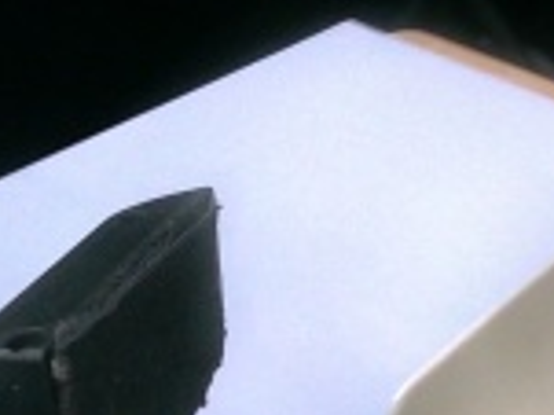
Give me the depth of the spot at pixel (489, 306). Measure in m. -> 0.352 metres
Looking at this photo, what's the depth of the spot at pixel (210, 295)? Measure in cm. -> 9.2 centimetres
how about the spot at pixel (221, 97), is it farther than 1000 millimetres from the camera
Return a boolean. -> False
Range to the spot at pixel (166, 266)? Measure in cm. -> 8.2 centimetres
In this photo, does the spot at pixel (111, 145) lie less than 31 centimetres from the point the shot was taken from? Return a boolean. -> False
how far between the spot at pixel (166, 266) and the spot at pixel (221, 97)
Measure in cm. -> 47.3 centimetres
